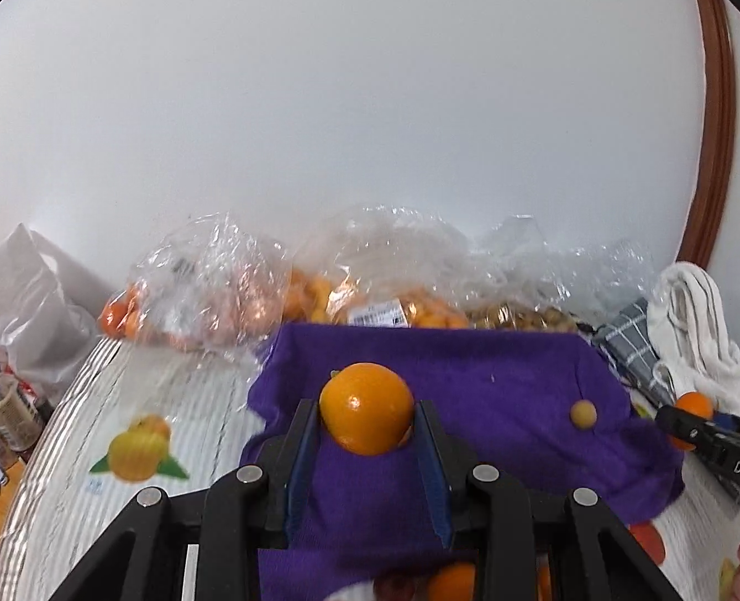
[request] Check which of the purple towel located at (504,388) and pixel (389,400) is farther from the camera. Answer in a sentence.
[reply] When the purple towel located at (504,388) and pixel (389,400) are compared by camera distance, the farther is the purple towel located at (504,388).
[request] Looking at this photo, is pixel (309,240) or pixel (194,401) farther from where the picture was taken? Answer in a sentence.
[reply] Between pixel (194,401) and pixel (309,240), the one that lies farther from the camera is pixel (309,240).
[request] Find the distance between pixel (309,240) and the purple towel located at (504,388). I need it in m. Answer in a sentence.
[reply] As the crow flies, pixel (309,240) to the purple towel located at (504,388) is 0.269 m.
[request] Say whether pixel (400,307) sits closer to the lens than pixel (250,509) does. Return a boolean.
[reply] False
